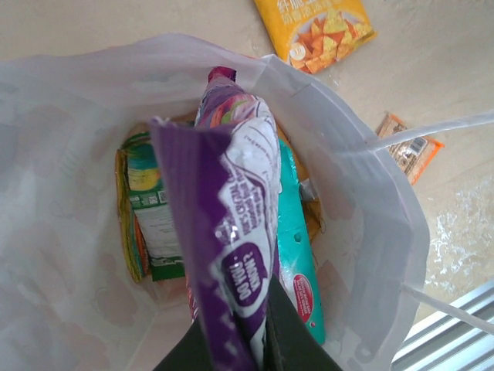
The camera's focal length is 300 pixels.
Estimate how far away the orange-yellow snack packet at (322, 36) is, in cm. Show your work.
Real span ≈ 13.2 cm
Endpoints: (270, 36), (373, 36)
Span in the image = 373 − 270 = 103 px
Depth = focal length × real span ÷ span in the image = 300 × 13.2 ÷ 103 = 38.4 cm
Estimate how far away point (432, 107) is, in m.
0.402
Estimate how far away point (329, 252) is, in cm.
21.7
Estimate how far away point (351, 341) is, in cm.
15.9
